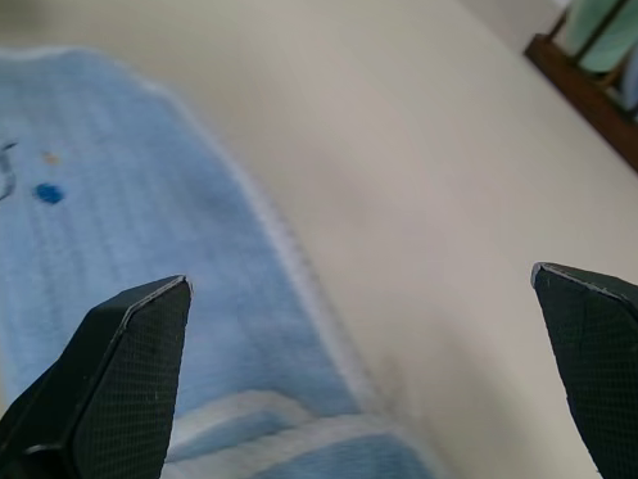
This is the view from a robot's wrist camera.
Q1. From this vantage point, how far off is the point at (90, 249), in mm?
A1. 196mm

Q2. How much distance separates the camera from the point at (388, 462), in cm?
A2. 17.5cm

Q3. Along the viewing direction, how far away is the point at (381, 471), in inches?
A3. 6.8in

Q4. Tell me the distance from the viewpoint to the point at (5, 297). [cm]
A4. 17.5cm

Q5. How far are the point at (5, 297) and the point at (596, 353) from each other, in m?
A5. 0.182m

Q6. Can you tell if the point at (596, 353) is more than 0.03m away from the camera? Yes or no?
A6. yes

